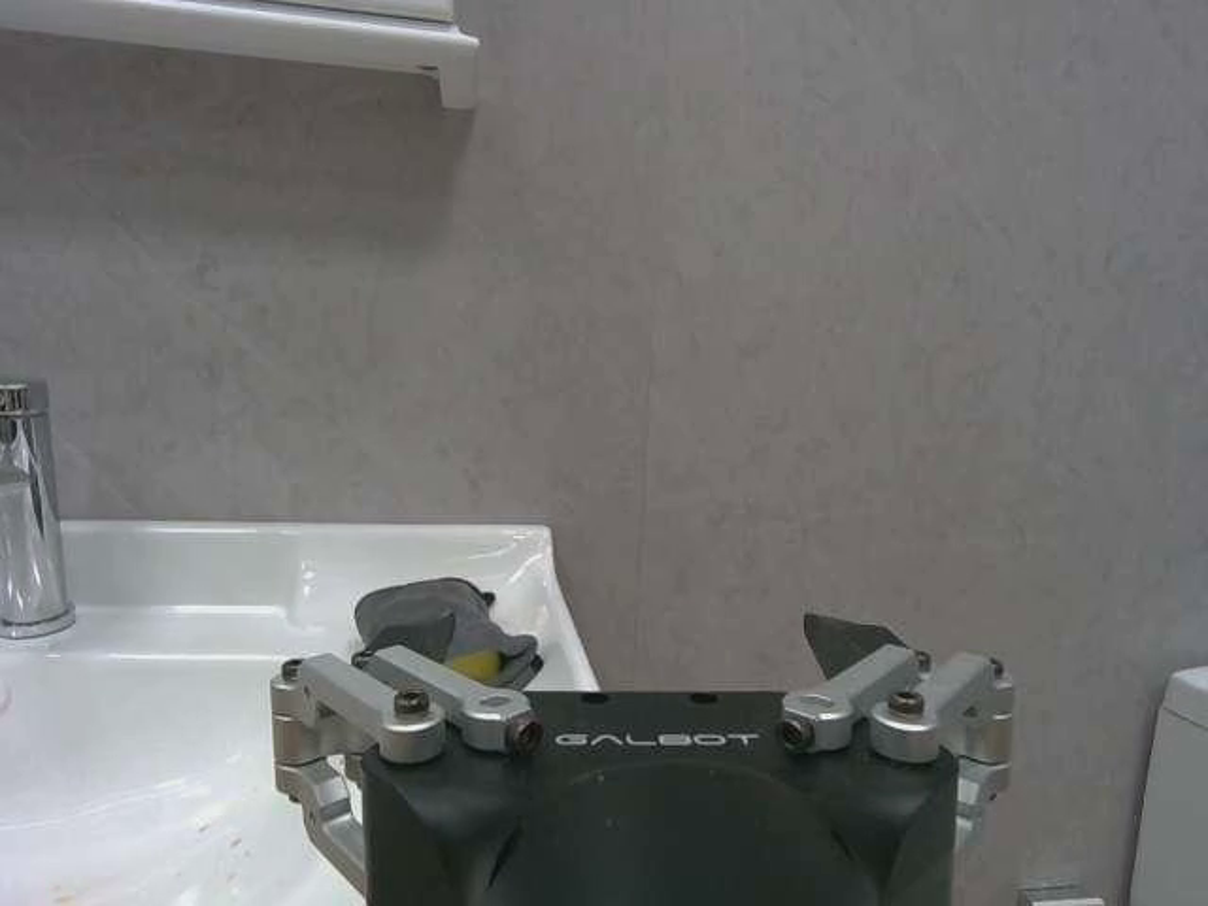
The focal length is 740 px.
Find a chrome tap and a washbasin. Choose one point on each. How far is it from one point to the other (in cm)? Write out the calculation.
Chrome tap: pixel (34, 608), depth ≈ 55.6 cm
Washbasin: pixel (140, 801), depth ≈ 51.4 cm
Gap in the image plane ≈ 16.6 cm
Depth gap = 55.6 − 51.4 = 4.2 cm
Straight-line distance = √(gap in the image plane² + depth gap²) = √(16.6² + 4.2²) = 17.1 cm
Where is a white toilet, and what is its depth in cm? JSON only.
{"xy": [1173, 863], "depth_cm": 79.7}
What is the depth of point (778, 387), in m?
0.71
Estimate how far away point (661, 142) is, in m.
0.67
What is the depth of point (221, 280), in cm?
62.1
